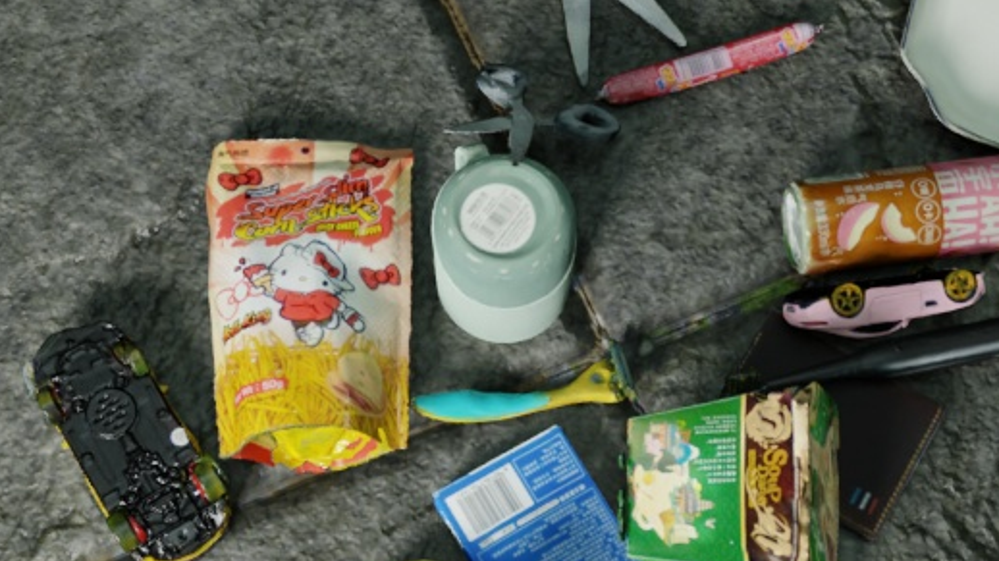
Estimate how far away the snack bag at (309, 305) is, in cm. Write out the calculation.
Opposite edges: (309, 140), (309, 474)
Real size ≈ 19.7 cm
Size in pixels = 474 − 140 = 334 px
Focal length ≈ 1770 px
Distance = focal length × real size ÷ size in pixels = 1770 × 19.7 ÷ 334 = 104.4 cm
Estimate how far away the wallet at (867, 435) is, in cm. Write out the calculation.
Opposite edges: (741, 363), (912, 467)
Real size ≈ 11.8 cm
Size in pixels = √((912 − 741)² + (467 − 363)²) = 200 px
Distance = focal length × real size ÷ size in pixels = 1770 × 11.8 ÷ 200 = 104.4 cm
